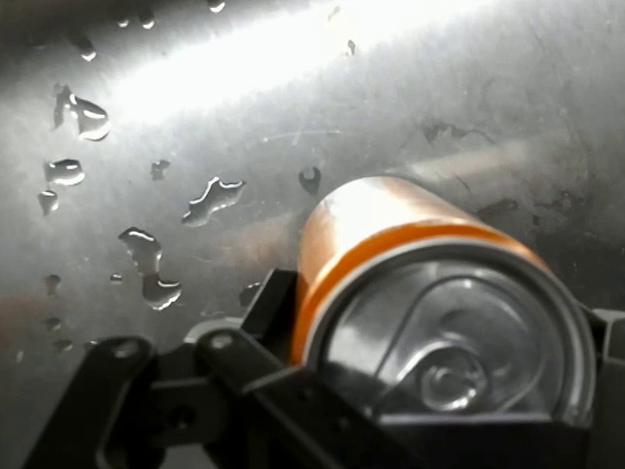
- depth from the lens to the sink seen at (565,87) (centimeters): 19.0
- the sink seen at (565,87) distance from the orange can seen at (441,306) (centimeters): 11.7
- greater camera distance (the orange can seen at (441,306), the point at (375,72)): point at (375,72)
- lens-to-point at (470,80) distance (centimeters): 19.2
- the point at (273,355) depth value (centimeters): 12.1
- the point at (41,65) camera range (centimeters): 19.5
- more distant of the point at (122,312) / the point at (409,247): point at (122,312)
